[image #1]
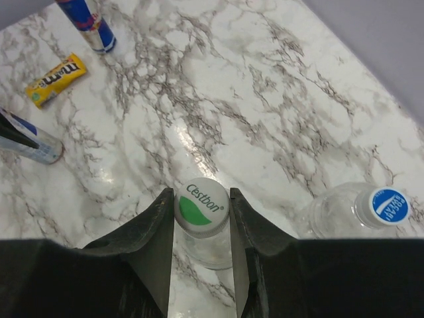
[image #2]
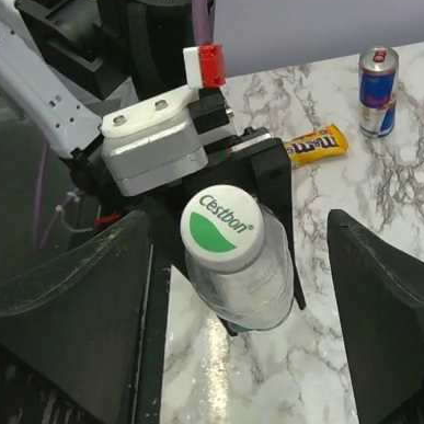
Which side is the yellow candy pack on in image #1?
left
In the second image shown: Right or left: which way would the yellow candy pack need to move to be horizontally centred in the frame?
left
